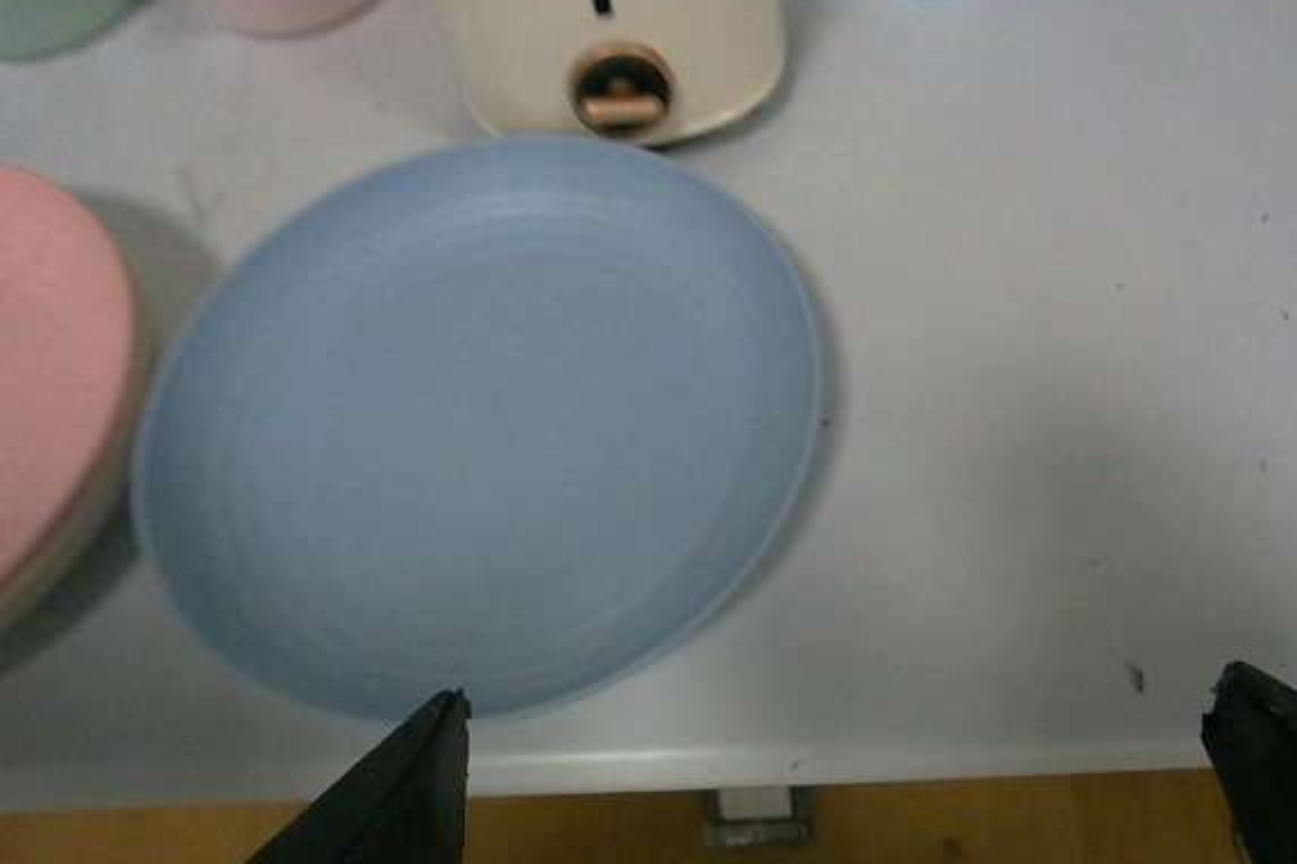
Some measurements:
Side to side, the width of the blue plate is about 229 millimetres.
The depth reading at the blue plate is 325 millimetres.
